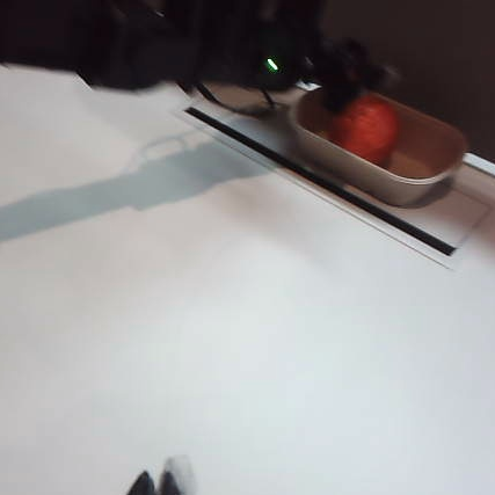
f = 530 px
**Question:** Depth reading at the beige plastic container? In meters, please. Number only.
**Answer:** 0.581

